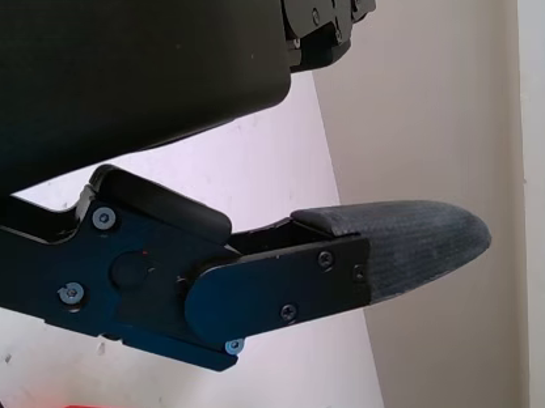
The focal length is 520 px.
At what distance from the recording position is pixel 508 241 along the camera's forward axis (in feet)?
2.037

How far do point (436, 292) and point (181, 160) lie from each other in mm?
475

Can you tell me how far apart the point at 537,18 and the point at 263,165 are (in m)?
0.277

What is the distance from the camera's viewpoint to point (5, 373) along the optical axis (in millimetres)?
182

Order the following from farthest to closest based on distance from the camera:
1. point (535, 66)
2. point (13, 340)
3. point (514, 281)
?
point (514, 281) > point (535, 66) > point (13, 340)

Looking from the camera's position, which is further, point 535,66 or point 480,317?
point 480,317

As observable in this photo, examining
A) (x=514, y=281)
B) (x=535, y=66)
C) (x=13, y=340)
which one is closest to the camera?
(x=13, y=340)

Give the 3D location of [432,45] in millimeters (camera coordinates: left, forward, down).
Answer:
(-165, 541, -164)

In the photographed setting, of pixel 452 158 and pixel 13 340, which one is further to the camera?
pixel 452 158

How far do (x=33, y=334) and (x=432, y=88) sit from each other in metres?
0.484

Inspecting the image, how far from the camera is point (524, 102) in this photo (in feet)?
1.652

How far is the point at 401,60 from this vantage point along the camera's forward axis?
0.557m

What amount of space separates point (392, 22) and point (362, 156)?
6.05 inches

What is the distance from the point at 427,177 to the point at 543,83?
161 mm

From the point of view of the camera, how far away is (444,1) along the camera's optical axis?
1.704 ft

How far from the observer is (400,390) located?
0.786 meters

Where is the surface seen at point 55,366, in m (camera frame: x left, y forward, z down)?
(0.089, 0.206, 0.067)

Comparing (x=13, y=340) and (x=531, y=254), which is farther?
(x=531, y=254)

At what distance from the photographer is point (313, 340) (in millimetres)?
537

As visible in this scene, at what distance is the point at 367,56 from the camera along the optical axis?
0.563 metres

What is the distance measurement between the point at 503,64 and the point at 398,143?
0.435 feet

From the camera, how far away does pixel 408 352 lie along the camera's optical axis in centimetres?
74.4

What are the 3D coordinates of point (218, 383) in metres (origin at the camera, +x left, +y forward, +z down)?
(0.037, 0.342, 0.121)
